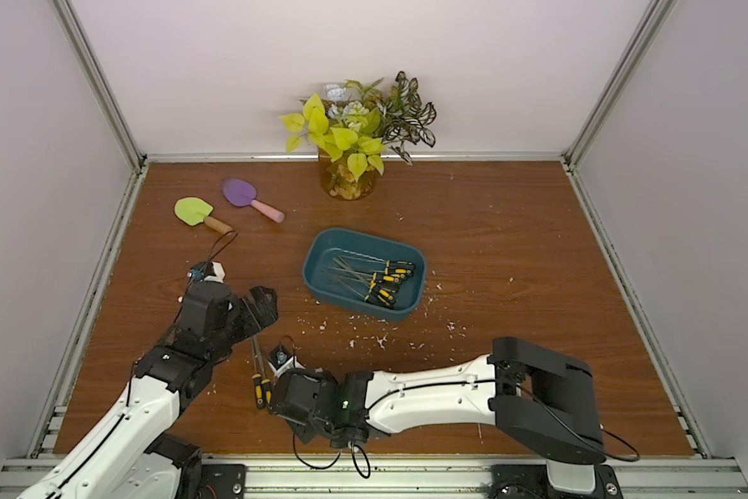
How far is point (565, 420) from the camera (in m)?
0.45
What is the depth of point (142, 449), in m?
0.53
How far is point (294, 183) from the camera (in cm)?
118.7
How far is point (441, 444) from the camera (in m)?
0.81
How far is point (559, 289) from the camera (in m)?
1.00
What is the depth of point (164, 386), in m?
0.57
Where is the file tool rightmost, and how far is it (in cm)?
(389, 262), 100.9 cm
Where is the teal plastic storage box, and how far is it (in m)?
(364, 273), 0.995 m
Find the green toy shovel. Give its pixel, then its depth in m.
(195, 212), 1.126 m
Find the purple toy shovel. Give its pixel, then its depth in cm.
(243, 195), 116.8 cm
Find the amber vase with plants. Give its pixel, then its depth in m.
(355, 124), 1.038 m
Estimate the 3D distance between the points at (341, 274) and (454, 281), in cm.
24.6
